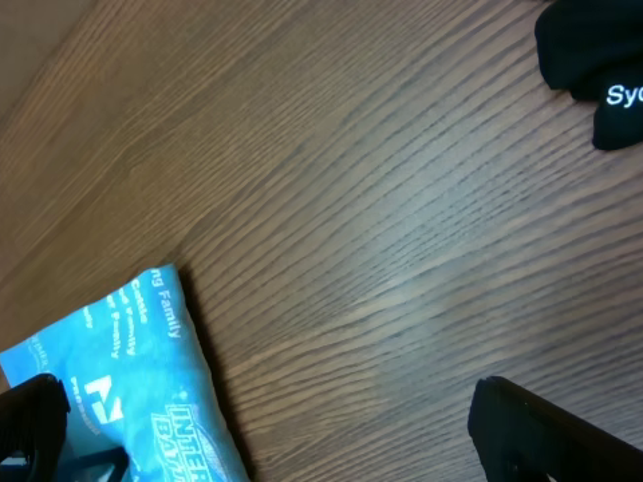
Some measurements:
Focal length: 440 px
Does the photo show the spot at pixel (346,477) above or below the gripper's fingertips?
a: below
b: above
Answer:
a
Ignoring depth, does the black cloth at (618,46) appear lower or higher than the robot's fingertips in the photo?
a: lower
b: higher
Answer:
b
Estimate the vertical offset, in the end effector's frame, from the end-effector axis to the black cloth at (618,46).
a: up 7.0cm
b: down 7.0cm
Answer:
a
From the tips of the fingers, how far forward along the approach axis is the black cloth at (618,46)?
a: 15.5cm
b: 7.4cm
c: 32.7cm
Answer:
a
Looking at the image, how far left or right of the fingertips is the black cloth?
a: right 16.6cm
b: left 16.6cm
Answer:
a
